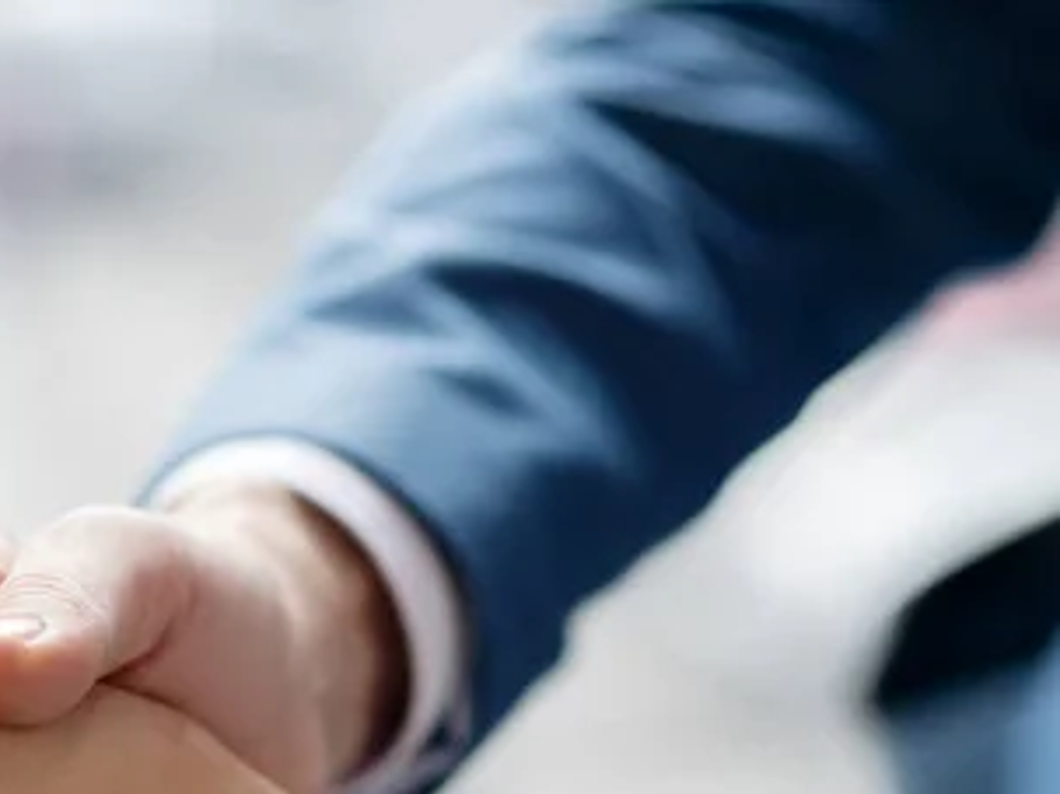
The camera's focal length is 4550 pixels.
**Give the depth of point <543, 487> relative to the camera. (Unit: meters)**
0.991 meters

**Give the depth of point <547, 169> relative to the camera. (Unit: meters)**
1.034 meters

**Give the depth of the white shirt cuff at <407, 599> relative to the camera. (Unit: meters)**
0.982 meters

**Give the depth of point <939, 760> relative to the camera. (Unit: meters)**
1.213 meters

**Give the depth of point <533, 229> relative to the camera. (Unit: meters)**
1.024 meters

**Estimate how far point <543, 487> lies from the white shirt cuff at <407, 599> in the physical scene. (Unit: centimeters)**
4.0 centimeters

